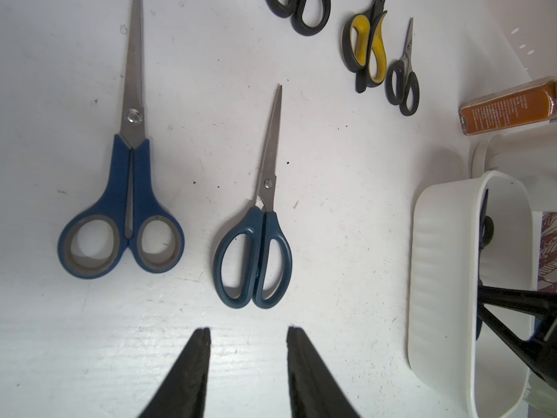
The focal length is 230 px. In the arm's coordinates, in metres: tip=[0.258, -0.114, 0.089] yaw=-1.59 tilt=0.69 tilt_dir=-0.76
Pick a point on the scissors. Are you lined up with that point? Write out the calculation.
Scissors: pixel (132, 145)
Going straight down, the gripper lands at: (195, 283)
Gap right in the image ≈ -0.041 m
Gap up in the image ≈ 0.085 m
Image right, in the arm's axes = (cos(yaw), sin(yaw)) = (cos(-1.59), sin(-1.59)) = (-0.019, -1.000)
Image up, in the arm's axes = (-sin(yaw), cos(yaw)) = (1.000, -0.019)
Move = gap right × image right + gap up × image up = -0.041 × (-0.019, -1.000) + 0.085 × (1.000, -0.019) = (0.086, 0.039) m
New position = tip + move = (0.258, -0.114) + (0.086, 0.039) = (0.344, -0.075) m
Distance to move = √(0.086² + 0.039²) = 0.094 m
Lined up (within 0.02 m)? 0.094 ≥ 0.02, so no
